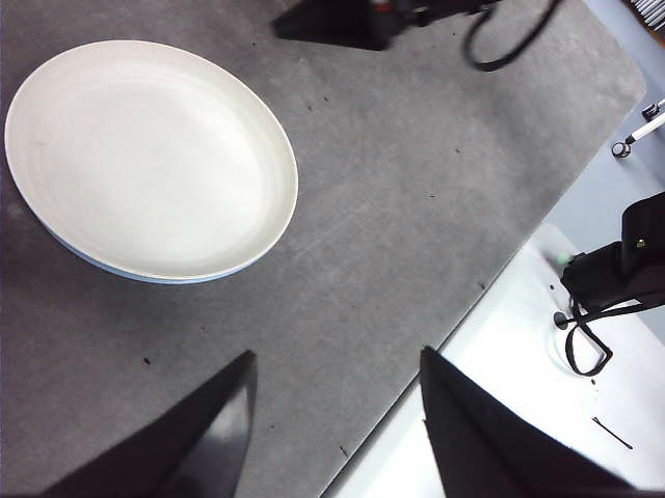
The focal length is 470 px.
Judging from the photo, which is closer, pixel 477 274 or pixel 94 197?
pixel 94 197

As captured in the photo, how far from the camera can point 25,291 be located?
306mm

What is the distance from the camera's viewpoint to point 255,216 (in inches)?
15.02

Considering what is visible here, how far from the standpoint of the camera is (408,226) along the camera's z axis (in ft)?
1.534

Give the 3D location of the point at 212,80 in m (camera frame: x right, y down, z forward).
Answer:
(-0.110, -0.146, 0.407)

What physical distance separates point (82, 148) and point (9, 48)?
0.364ft

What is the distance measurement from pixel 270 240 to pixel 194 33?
22.6 centimetres

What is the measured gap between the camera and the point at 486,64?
2.022ft

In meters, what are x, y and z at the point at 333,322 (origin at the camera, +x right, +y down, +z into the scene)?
(-0.006, 0.061, 0.394)

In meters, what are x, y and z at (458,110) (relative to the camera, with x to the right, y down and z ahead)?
(0.142, -0.167, 0.568)

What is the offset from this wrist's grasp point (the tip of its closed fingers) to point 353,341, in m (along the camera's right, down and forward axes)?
(0.010, 0.048, 0.272)

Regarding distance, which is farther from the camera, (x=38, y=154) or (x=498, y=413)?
(x=38, y=154)

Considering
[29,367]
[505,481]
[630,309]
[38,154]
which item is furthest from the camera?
[630,309]

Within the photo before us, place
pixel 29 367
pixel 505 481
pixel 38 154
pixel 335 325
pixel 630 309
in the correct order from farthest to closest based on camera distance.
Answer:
pixel 630 309 > pixel 335 325 > pixel 38 154 > pixel 29 367 > pixel 505 481

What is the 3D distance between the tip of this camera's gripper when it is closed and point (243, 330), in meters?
0.250

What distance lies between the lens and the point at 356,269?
42.3 cm

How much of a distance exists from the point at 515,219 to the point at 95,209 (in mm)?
426

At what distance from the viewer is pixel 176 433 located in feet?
0.268

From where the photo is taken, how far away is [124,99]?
365 millimetres

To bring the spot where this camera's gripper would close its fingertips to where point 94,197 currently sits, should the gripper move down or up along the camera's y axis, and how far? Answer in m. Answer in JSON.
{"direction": "up", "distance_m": 0.066}

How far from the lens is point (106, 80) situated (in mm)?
357

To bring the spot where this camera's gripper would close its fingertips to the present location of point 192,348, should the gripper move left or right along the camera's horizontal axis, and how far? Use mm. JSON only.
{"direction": "left", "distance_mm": 107}

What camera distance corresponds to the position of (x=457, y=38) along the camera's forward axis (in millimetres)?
621

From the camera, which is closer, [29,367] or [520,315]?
[29,367]

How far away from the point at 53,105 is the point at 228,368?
0.310 meters

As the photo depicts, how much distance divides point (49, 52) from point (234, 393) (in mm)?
393

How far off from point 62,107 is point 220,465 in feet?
1.083
